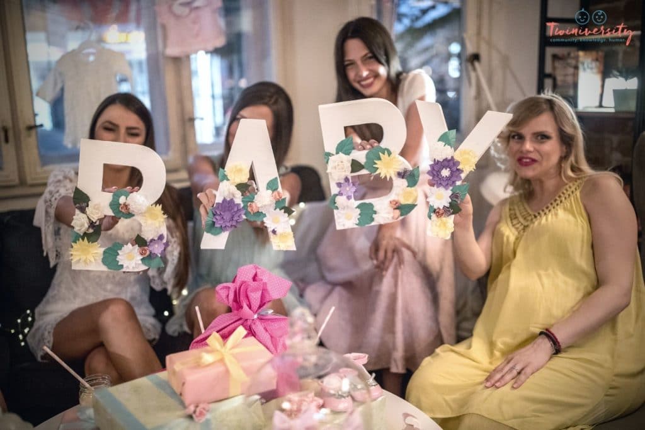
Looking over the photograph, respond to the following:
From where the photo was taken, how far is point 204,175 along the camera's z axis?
7.59ft

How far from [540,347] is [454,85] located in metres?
1.53

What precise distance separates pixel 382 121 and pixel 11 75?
1455 mm

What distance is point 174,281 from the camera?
2107mm

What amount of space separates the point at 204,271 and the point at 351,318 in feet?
1.91

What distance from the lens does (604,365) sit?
1.57m

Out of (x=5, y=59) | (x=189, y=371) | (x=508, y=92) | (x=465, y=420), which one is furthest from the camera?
(x=508, y=92)

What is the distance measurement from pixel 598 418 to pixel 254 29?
2.00 meters

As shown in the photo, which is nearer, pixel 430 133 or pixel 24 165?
pixel 430 133

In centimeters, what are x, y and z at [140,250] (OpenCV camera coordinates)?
(-51, 10, 164)

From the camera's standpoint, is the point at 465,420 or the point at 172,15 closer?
the point at 465,420

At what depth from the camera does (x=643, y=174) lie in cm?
189

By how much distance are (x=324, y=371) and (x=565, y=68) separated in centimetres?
182

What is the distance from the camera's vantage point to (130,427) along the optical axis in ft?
3.51

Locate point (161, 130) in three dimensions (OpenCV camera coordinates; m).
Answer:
(-0.71, -0.37, 2.60)

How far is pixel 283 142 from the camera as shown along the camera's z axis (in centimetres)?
228

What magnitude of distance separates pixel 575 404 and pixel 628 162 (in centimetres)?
104

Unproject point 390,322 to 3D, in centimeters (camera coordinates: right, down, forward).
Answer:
(25, 40, 218)

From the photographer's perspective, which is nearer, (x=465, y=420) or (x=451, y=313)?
(x=465, y=420)

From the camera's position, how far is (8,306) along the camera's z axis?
196 cm

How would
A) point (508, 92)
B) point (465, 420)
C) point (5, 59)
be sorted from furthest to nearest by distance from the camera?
1. point (508, 92)
2. point (5, 59)
3. point (465, 420)

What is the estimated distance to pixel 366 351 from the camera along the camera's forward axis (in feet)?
7.19

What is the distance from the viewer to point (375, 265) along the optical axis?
7.18 ft
